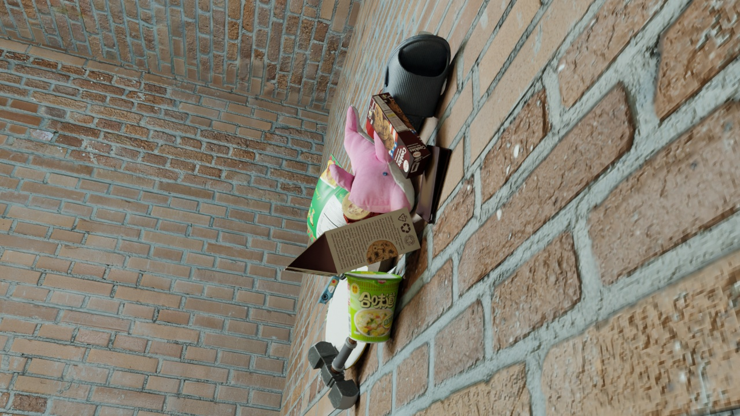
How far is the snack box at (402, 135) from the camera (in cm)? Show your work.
Edges: (370, 100), (422, 173)
Physical size parallel to the image plane ≈ 14.5 cm
Size in pixels = sqrt((422 - 370)^2 + (173 - 100)^2) = 90 px
Focal length ≈ 530 px
Depth = focal length * physical size / size in pixels = 530 * 14.5 / 90 = 85.4 cm
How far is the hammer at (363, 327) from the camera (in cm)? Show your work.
Edges: (393, 273), (332, 405)
Physical size parallel to the image plane ≈ 27.9 cm
Size in pixels = sqrt((393 - 332)^2 + (405 - 273)^2) = 145 px
Depth = focal length * physical size / size in pixels = 530 * 27.9 / 145 = 102.0 cm
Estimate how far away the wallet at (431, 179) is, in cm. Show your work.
Edges: (440, 146), (423, 220)
Physical size parallel to the image plane ≈ 11.8 cm
Size in pixels = sqrt((440 - 423)^2 + (220 - 146)^2) = 76 px
Depth = focal length * physical size / size in pixels = 530 * 11.8 / 76 = 82.3 cm
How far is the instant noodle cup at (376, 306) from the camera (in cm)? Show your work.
Edges: (373, 271), (373, 342)
Physical size parallel to the image plane ≈ 12.0 cm
Size in pixels = 342 - 271 = 71 px
Depth = focal length * physical size / size in pixels = 530 * 12.0 / 71 = 89.6 cm
